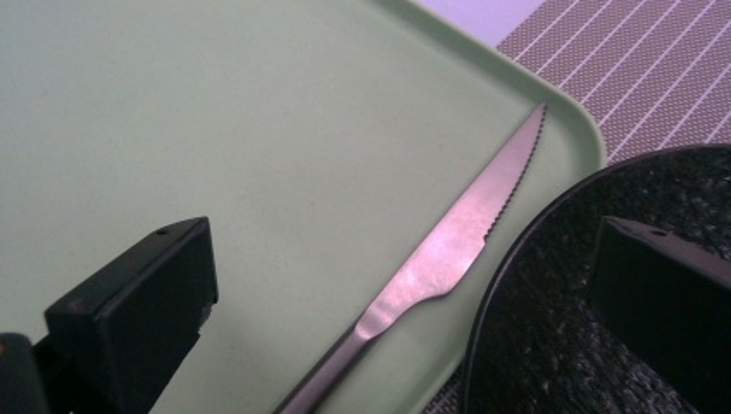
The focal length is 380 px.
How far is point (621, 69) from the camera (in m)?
0.181
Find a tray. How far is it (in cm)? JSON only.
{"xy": [216, 112], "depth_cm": 18.5}
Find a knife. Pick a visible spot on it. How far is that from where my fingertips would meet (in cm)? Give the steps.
Where the fingertips would meet: pixel (394, 228), depth ≈ 11.2 cm
Knife: pixel (449, 250), depth ≈ 15.1 cm
Forward = object depth - fingertip depth = 15.1 - 11.2 = 3.9 cm
Right of the fingertips ≈ 2.5 cm
Down from the fingertips ≈ 1.1 cm
Total distance = √(forward² + right² + down²) = √(3.9² + 2.5² + 1.1²) = 4.8 cm
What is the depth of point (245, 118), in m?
0.183
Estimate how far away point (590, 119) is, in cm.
15.5
